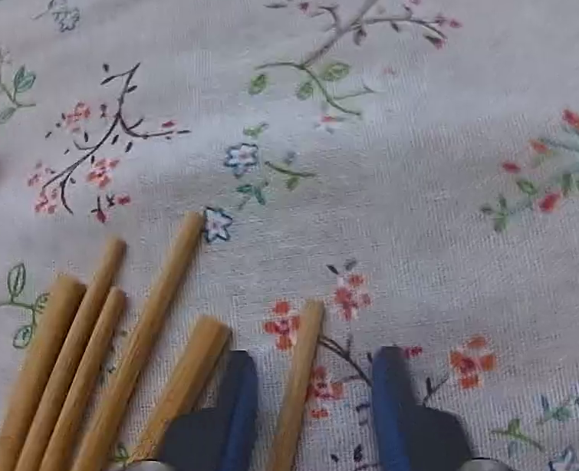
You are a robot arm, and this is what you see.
<question>Next: depth of the point at [64, 48] minus depth of the point at [335, 154].</question>
<answer>37 mm</answer>
<question>whats closer to the camera the point at [17, 13] or the point at [14, 192]</question>
<answer>the point at [14, 192]</answer>
<question>I want the one farther from the camera, the point at [97, 152] or the point at [247, 357].</question>
<answer>the point at [97, 152]</answer>
<question>Is the gap between the camera and the point at [303, 140] smaller than 350 mm? Write 1 for yes and 0 for no.</question>
<answer>1</answer>
<question>Give me the direct distance from the point at [14, 192] to the point at [64, 48].</question>
<answer>52 mm</answer>
